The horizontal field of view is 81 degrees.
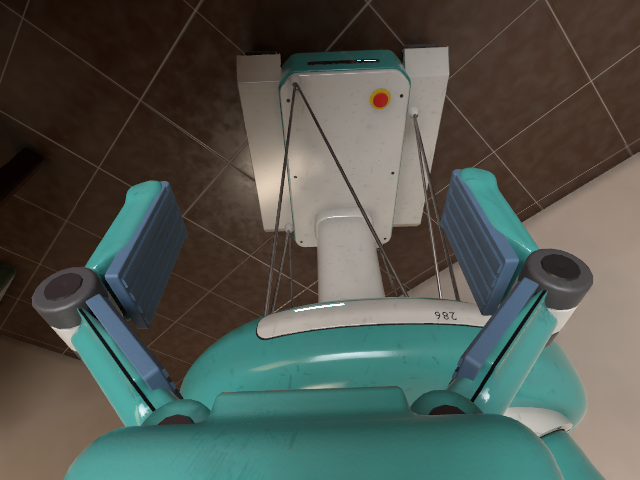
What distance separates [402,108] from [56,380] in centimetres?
207.8

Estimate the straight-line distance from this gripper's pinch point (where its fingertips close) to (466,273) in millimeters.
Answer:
58

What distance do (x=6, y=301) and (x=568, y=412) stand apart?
6.805 ft

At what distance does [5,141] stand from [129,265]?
140.9cm

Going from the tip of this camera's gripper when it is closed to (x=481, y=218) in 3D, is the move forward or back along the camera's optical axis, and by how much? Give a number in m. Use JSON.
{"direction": "back", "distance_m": 0.028}

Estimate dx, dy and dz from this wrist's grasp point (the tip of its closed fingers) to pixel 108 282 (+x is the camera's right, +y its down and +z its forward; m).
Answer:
(-0.052, 0.025, -0.039)

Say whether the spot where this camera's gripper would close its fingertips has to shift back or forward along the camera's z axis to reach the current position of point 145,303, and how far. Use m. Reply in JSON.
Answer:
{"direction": "back", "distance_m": 0.028}

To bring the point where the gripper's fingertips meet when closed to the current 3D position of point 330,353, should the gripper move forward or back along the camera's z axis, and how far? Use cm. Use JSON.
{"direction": "forward", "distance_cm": 22.6}

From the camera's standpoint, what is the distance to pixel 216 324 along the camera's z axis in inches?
70.72

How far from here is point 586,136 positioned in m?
1.161

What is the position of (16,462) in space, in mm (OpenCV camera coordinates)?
(-1307, 958, 1603)

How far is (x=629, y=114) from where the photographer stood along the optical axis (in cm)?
111.5

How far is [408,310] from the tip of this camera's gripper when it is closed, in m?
0.283

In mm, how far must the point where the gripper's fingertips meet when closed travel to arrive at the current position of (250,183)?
1156

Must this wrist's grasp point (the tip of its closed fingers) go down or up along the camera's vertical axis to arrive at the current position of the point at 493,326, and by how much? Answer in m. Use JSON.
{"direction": "down", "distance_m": 0.033}

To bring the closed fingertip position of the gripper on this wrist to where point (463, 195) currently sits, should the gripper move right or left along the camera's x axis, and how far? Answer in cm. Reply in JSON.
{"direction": "right", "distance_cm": 4.9}

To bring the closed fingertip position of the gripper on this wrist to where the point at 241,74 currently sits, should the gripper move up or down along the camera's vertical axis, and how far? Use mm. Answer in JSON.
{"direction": "up", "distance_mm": 378}

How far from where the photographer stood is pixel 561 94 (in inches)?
42.12

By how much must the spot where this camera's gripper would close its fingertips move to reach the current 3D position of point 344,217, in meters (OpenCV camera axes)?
(0.071, -0.049, 0.898)

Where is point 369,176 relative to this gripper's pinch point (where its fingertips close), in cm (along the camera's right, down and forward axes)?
(13.4, -15.5, 85.2)
